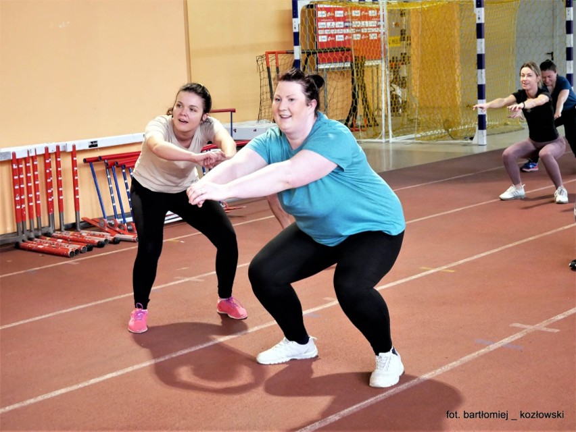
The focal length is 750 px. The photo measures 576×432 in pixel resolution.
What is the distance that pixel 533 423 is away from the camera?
122 inches

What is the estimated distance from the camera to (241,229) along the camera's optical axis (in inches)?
290

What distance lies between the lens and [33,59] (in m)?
7.25

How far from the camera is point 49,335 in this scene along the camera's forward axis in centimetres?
456

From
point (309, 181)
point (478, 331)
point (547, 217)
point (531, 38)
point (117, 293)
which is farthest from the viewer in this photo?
point (531, 38)

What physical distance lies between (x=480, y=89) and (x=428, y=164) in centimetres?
170

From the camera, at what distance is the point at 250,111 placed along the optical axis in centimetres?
1384

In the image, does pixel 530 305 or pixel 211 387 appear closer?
pixel 211 387

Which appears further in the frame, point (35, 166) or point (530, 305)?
point (35, 166)

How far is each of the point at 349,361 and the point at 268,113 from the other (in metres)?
10.3

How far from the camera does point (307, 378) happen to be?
12.1 feet

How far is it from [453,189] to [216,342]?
5300 millimetres

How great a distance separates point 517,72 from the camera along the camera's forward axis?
17.7 m

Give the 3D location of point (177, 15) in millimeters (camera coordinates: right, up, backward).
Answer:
(-1243, 2261, -8383)

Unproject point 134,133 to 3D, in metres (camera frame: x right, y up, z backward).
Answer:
(-1.66, 0.89, -8.08)

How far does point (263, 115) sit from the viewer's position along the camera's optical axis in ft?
45.5

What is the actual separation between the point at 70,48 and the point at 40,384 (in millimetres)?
4621

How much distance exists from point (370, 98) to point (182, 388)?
11862 millimetres

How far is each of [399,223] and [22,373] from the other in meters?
2.13

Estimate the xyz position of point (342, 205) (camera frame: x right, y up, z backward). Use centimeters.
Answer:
(25, 5, -346)

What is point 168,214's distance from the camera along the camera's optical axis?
8023 millimetres

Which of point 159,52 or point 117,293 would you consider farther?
point 159,52

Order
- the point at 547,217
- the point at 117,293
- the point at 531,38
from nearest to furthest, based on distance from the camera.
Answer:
the point at 117,293
the point at 547,217
the point at 531,38
